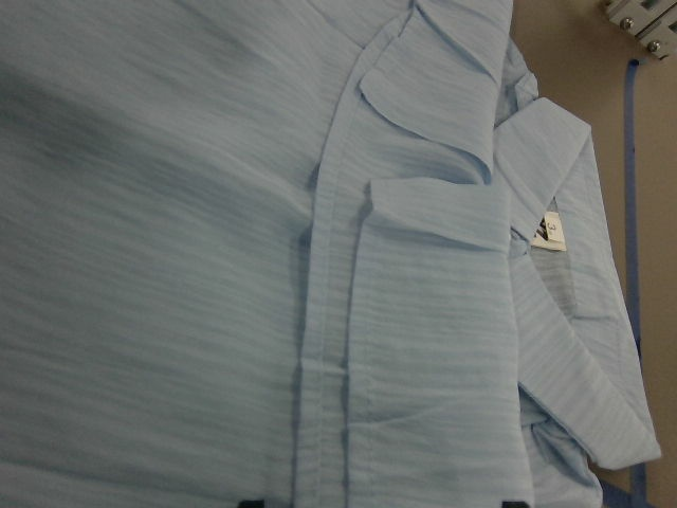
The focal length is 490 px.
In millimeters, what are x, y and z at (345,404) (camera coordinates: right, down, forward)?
(2, 52, 166)

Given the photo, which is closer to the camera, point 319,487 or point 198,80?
point 319,487

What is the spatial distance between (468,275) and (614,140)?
0.206 metres

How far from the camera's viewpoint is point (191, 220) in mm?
173

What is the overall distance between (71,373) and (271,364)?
59 millimetres

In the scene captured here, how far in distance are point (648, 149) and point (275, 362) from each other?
1.082ft

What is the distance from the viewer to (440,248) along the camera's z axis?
8.40 inches

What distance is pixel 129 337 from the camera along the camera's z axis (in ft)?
0.486

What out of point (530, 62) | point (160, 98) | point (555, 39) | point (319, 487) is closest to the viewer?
point (319, 487)

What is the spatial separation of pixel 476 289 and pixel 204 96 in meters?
0.137

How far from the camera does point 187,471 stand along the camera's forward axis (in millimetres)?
140

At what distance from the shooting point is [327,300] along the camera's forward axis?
0.183 m

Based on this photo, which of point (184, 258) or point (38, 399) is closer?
point (38, 399)

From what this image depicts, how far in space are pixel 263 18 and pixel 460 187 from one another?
12.1cm

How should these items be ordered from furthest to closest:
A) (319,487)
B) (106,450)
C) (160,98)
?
(160,98), (319,487), (106,450)

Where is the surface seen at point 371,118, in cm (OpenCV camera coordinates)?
(1.5, -6.5, 23.7)

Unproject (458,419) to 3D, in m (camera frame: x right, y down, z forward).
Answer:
(0.043, 0.060, 0.177)

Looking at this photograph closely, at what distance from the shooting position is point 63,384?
0.445ft

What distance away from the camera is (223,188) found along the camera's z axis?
0.183m

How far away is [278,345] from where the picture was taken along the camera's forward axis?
6.63 inches

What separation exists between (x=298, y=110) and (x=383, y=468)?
5.87 inches

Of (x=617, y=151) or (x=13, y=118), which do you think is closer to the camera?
(x=13, y=118)

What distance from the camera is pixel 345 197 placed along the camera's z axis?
20.9 cm
